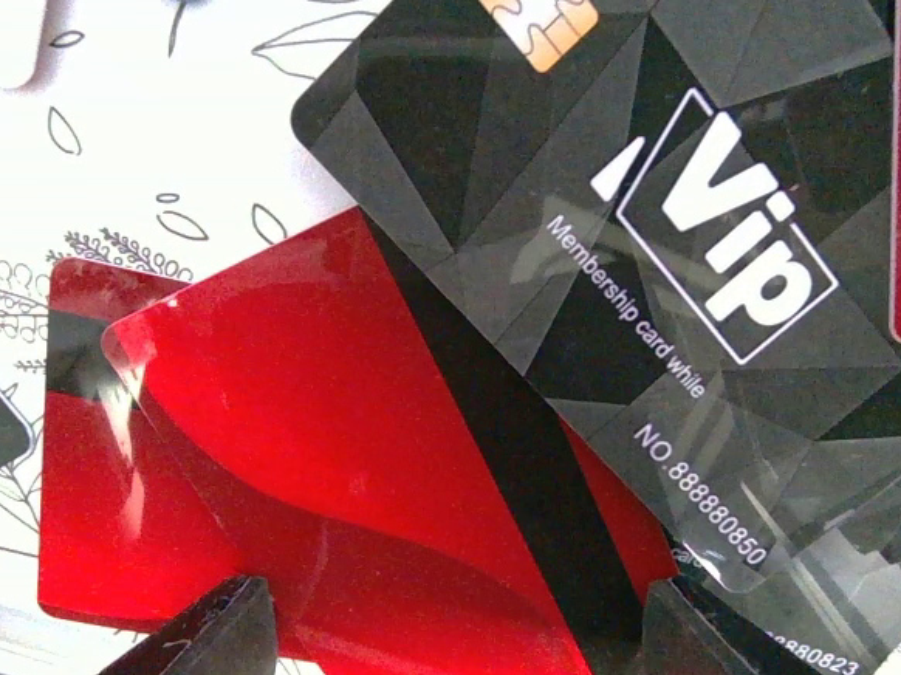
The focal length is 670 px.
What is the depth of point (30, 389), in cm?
8.4
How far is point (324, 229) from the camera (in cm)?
7.7
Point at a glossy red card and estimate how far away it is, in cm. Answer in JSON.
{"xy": [457, 550], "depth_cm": 9.1}
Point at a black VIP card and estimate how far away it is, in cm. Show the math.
Location: (630, 197)
Opposite edges: (555, 406), (890, 90)
Size in pixels = sqrt((890 - 555)**2 + (406 - 90)**2) = 461 px
Real size ~ 5.1 cm
Depth = focal length * real size / size in pixels = 670 * 5.1 / 461 = 7.4 cm
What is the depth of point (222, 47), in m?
0.07
